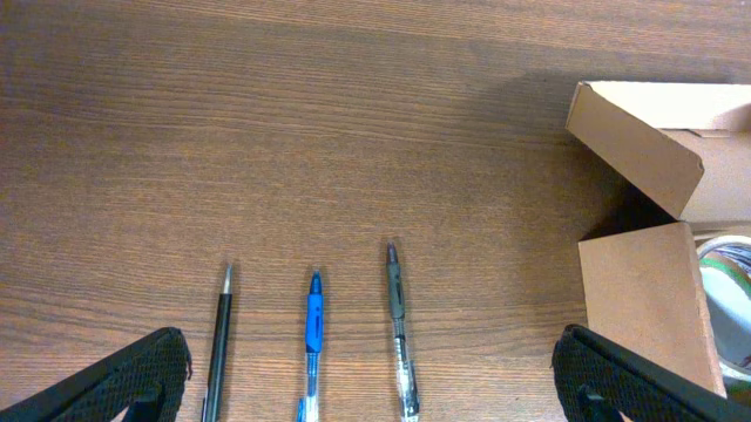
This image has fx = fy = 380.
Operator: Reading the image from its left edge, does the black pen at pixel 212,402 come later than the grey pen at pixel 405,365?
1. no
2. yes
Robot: 1
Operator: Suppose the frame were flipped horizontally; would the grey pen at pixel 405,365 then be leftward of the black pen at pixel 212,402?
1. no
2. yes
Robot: 2
